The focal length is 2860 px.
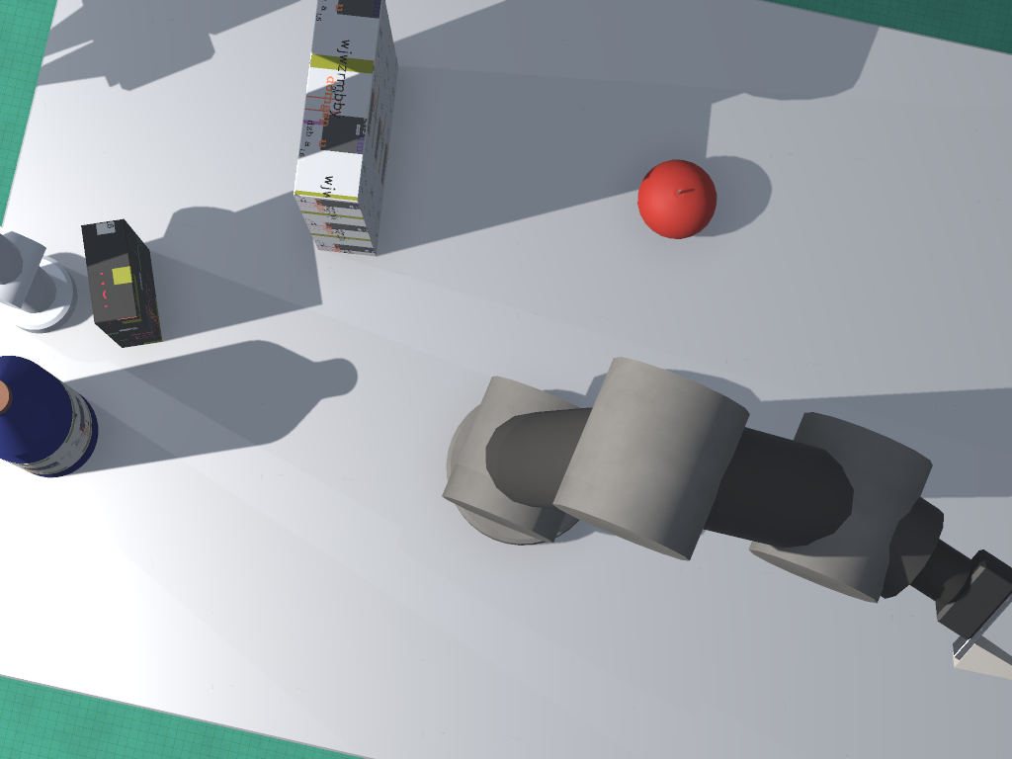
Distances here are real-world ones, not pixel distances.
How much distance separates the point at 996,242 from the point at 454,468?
573 millimetres

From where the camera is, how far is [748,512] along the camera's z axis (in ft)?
7.035

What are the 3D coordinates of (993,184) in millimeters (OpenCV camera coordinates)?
(466, -186, 2733)

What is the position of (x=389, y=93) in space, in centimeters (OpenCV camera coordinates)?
(-10.8, -26.7, 267.0)

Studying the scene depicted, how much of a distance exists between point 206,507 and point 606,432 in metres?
0.717

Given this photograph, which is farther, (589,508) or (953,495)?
(953,495)

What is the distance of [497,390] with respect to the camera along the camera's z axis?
8.421 ft

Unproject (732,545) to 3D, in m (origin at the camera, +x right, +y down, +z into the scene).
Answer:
(0.214, 0.156, 2.695)

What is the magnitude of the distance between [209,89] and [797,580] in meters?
0.731

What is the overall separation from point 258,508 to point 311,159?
41.2 centimetres

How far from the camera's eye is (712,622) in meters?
2.687

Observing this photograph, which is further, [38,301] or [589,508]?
[38,301]

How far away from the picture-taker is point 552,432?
229.6 cm

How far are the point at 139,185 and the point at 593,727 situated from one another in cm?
67.3

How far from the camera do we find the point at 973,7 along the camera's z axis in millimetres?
3684

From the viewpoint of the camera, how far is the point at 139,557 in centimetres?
269.7

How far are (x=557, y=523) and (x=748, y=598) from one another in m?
0.230

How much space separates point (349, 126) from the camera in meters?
2.441

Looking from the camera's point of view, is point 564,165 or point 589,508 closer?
point 589,508

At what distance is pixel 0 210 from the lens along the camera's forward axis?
366.2cm

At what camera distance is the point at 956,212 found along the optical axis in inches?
107.47
